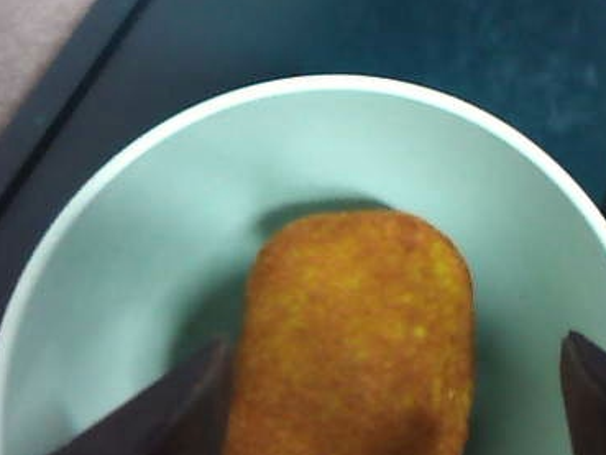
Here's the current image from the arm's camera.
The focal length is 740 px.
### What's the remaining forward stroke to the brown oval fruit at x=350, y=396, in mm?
16 millimetres

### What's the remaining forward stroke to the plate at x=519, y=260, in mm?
45 millimetres

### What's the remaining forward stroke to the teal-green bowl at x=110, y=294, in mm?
33 millimetres

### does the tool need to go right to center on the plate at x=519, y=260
yes

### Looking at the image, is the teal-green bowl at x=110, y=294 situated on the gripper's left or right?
left

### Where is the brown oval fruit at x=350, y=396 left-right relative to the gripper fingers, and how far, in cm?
left: 1.1 centimetres

